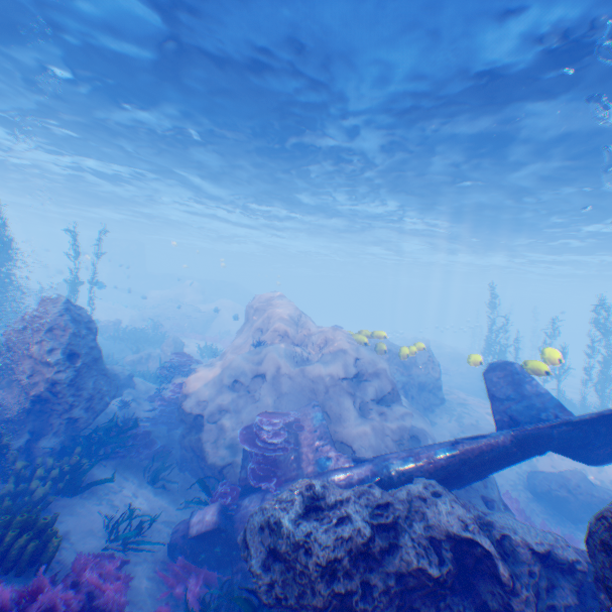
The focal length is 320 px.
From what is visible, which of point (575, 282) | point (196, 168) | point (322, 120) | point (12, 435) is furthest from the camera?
point (575, 282)

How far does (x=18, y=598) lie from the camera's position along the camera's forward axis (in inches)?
186

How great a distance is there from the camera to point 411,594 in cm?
451

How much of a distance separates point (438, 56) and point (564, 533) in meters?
15.2

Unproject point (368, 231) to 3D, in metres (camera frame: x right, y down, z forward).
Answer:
(6.24, -7.41, 31.89)

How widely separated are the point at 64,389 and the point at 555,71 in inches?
639

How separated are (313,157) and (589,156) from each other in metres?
12.0

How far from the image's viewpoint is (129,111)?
1425 centimetres

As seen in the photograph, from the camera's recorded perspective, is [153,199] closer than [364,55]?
No

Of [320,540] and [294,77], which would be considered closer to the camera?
[320,540]

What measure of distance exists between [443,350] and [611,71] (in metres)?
27.1

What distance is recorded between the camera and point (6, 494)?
22.5 feet

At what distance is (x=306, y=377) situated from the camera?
1089 cm

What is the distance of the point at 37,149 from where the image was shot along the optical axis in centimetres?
2044

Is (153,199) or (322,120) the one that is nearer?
(322,120)

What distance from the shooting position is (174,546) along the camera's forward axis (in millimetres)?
7619

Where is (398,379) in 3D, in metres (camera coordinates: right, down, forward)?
(4.58, 3.62, 15.79)

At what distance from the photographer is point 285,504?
5.15 meters

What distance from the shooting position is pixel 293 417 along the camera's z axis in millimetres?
8646

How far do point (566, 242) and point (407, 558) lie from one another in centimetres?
3185

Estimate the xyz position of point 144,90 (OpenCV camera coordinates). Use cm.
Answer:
(-617, -827, 1249)

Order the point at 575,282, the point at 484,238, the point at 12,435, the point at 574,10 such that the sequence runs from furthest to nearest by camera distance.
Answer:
the point at 575,282
the point at 484,238
the point at 12,435
the point at 574,10

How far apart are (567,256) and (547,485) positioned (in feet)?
97.2
